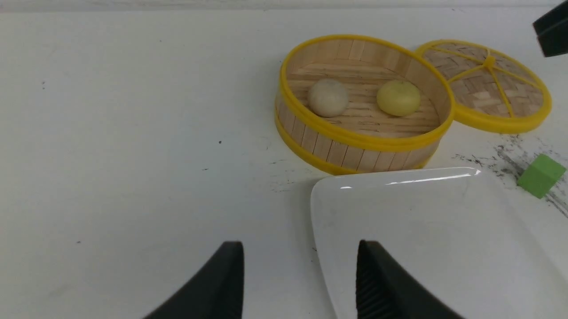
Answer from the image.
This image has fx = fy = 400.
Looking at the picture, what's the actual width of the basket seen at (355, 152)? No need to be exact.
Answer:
23cm
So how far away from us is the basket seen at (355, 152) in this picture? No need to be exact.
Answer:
45cm
